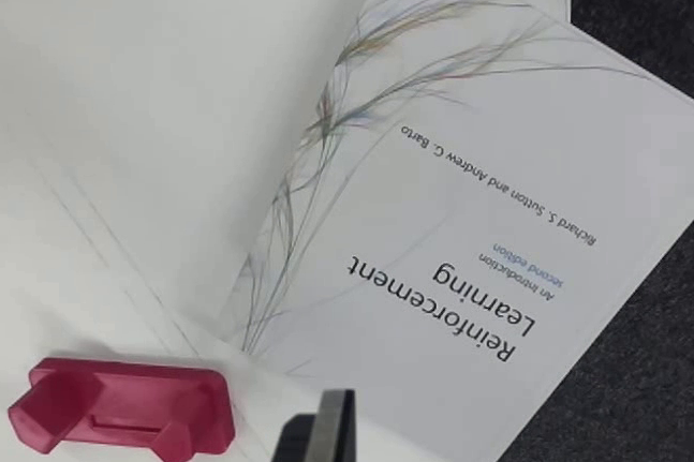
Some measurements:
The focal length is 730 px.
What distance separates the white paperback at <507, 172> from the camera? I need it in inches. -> ~13.8 inches
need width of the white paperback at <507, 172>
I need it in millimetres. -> ~180 millimetres
